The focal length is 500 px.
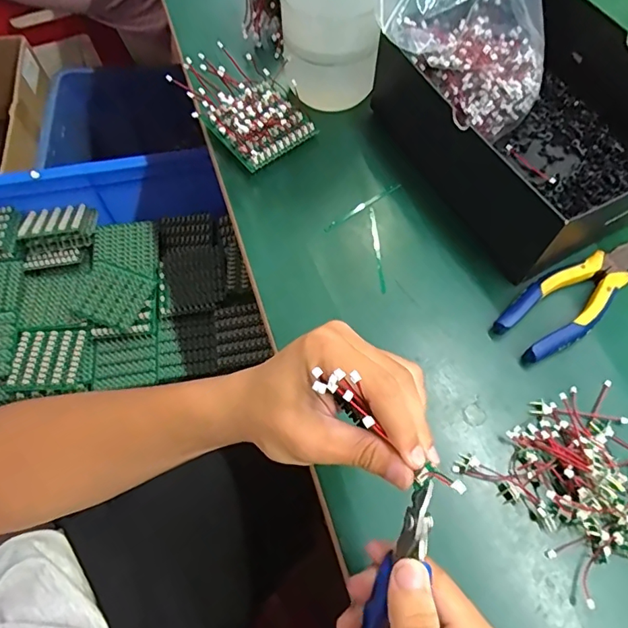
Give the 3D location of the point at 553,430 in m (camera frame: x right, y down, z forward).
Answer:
(0.176, 0.085, 0.363)

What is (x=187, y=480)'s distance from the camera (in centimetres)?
53.0

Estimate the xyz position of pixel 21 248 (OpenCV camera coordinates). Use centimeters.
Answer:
(-41.3, -9.3, 70.9)

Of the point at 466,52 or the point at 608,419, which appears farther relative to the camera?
the point at 466,52

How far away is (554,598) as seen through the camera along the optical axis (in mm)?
322

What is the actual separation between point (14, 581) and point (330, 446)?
1.149 feet

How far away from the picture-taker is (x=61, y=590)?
422 millimetres

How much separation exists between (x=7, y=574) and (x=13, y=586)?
0.037 feet

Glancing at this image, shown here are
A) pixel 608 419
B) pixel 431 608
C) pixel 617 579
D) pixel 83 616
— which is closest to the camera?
pixel 431 608

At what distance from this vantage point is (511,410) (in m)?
0.376

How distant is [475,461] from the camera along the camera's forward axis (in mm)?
352

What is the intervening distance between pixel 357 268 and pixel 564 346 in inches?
6.99

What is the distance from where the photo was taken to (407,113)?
18.52 inches

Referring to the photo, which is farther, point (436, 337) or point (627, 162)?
point (627, 162)

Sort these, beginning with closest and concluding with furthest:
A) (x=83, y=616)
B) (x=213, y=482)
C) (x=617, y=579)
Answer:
(x=617, y=579) < (x=83, y=616) < (x=213, y=482)

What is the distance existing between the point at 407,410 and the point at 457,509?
0.147m

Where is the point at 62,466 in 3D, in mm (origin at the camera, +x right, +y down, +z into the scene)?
(-159, 96, 319)

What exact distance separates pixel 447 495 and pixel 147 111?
1.105 metres

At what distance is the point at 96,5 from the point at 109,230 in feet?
2.146

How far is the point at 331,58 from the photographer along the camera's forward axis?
44.8cm

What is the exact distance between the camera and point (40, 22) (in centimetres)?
144.0

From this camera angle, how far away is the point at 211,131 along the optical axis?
0.471 metres

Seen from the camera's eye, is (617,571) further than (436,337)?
No
